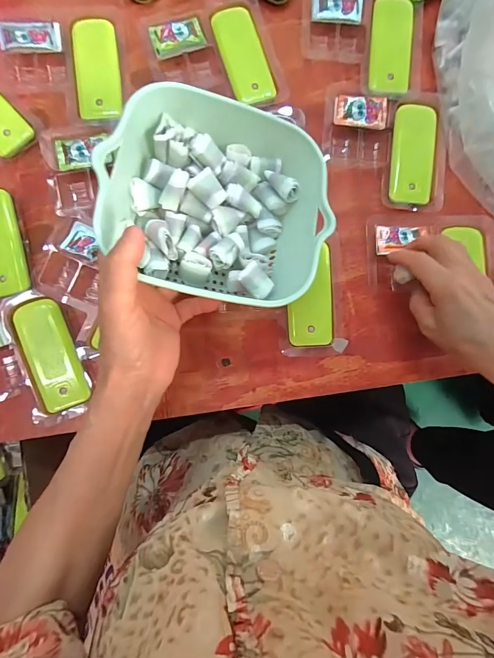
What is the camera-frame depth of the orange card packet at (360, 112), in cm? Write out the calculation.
Opposite edges: (333, 110), (387, 114)
True span parallel to the image plane ≈ 5.7 cm
Apparent span = sqrt((387 - 333)^2 + (114 - 110)^2) = 54 px
Focal length ≈ 350 px
Depth = focal length * true span / apparent span = 350 * 5.7 / 54 = 36.9 cm
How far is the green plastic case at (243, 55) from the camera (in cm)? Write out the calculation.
Opposite edges: (226, 8), (260, 104)
True span parallel to the image plane ≈ 10.8 cm
Apparent span = sqrt((260 - 226)^2 + (104 - 8)^2) = 102 px
Depth = focal length * true span / apparent span = 350 * 10.8 / 102 = 37.1 cm
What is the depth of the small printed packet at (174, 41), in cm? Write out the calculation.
Opposite edges: (151, 45), (203, 31)
True span parallel to the image plane ≈ 5.6 cm
Apparent span = sqrt((203 - 151)^2 + (45 - 31)^2) = 54 px
Depth = focal length * true span / apparent span = 350 * 5.6 / 54 = 36.3 cm
